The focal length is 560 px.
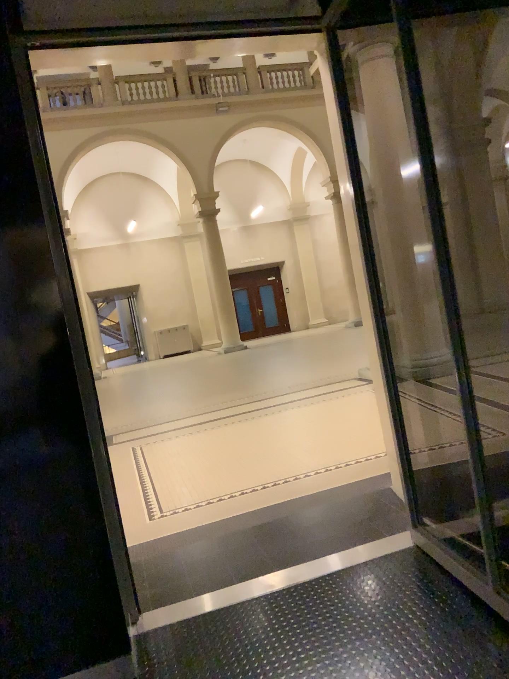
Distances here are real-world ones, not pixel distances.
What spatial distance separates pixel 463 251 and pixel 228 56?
1691 mm

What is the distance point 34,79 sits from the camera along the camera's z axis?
2.75 meters

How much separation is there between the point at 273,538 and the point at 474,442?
1410mm

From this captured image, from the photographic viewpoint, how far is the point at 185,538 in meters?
3.20

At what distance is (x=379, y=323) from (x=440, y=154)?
38.0 inches

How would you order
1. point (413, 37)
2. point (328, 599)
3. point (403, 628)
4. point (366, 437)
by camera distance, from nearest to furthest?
point (413, 37), point (403, 628), point (328, 599), point (366, 437)

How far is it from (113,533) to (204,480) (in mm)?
2205

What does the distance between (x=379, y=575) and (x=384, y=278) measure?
136 centimetres

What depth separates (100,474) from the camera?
2270mm

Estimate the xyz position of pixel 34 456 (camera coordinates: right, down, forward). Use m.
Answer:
(-0.77, 0.44, 1.99)

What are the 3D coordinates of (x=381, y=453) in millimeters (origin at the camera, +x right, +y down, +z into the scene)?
(940, 888, 4129)

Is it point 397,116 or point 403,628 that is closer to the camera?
point 403,628

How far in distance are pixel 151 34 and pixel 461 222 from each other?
1.55m

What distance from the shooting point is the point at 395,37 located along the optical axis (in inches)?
78.7

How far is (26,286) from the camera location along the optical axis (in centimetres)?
200

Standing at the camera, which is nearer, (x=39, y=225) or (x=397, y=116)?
(x=39, y=225)

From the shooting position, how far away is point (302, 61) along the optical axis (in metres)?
3.11

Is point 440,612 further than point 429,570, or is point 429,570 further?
point 429,570

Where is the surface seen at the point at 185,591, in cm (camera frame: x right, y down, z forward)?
(-31, 119, 259)

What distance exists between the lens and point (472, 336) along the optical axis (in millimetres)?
2018

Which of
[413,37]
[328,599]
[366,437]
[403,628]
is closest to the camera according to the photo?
[413,37]

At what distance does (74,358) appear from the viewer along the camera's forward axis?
2.07m

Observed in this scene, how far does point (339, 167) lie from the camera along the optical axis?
8.83 ft
